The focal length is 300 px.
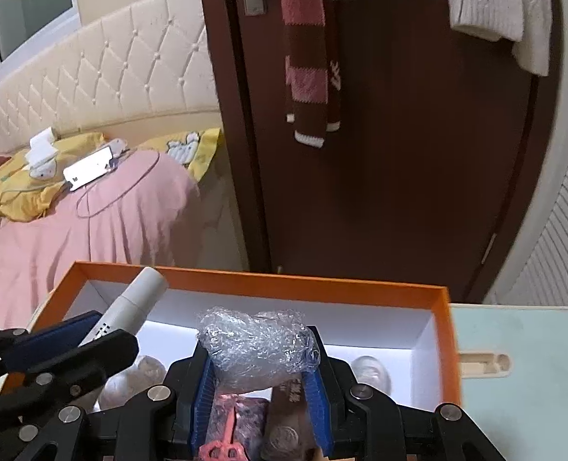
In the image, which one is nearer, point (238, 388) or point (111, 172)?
point (238, 388)

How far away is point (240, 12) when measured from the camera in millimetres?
534

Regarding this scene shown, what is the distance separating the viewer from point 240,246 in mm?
947

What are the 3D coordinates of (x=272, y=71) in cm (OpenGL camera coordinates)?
(-1.9, 35.5, -60.9)

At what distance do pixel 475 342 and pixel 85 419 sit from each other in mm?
228

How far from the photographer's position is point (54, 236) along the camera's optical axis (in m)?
0.520

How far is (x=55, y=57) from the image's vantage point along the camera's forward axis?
646mm

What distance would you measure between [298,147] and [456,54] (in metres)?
0.437

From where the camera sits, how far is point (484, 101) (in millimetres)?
505

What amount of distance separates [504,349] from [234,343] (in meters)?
0.199

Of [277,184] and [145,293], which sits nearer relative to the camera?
[145,293]

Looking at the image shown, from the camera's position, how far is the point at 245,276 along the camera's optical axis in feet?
0.520

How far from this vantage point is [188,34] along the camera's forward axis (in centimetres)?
57.8

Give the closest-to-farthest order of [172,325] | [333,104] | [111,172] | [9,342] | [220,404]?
[9,342] → [220,404] → [172,325] → [333,104] → [111,172]

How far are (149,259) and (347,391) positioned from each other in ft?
1.631

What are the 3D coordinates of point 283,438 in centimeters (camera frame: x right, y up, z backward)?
(0.2, -9.2, -11.2)

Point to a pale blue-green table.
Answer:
(537, 372)

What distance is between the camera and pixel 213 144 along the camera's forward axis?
0.714 m
